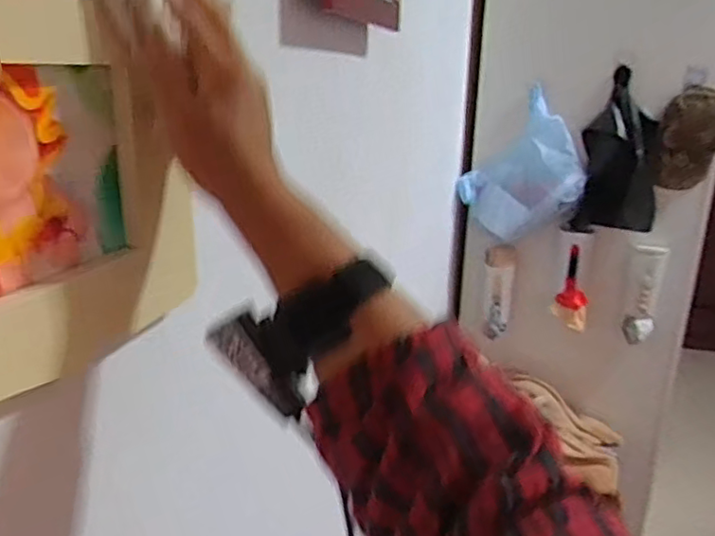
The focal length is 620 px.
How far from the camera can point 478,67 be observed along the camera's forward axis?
186.5 centimetres

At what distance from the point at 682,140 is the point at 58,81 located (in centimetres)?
191.2

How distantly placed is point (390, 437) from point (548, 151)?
1651 mm

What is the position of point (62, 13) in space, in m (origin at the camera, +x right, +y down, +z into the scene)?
(-0.141, -0.121, 0.300)

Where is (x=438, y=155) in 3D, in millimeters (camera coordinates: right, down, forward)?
(254, -349, 1932)

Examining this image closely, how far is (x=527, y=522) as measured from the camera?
10.53 inches

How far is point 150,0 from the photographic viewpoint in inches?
12.58

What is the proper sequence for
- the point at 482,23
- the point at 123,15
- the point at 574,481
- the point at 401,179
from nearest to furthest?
1. the point at 574,481
2. the point at 123,15
3. the point at 482,23
4. the point at 401,179

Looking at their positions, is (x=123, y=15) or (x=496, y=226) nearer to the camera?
(x=123, y=15)

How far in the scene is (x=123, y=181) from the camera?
36.9 centimetres

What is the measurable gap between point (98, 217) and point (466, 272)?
1.744m

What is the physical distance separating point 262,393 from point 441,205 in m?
1.634

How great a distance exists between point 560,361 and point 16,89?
1880 mm

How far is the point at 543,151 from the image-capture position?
1.806 m

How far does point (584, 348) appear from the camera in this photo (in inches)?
75.04

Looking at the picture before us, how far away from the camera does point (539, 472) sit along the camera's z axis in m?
0.281

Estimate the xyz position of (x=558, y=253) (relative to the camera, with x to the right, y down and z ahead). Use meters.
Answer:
(0.603, -0.044, 1.855)

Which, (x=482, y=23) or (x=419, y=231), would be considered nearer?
(x=482, y=23)

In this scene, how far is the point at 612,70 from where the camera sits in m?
1.712

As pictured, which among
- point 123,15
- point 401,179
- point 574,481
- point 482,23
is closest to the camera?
point 574,481

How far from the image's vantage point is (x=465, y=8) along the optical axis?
177.8cm

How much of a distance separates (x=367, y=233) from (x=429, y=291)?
0.962 ft
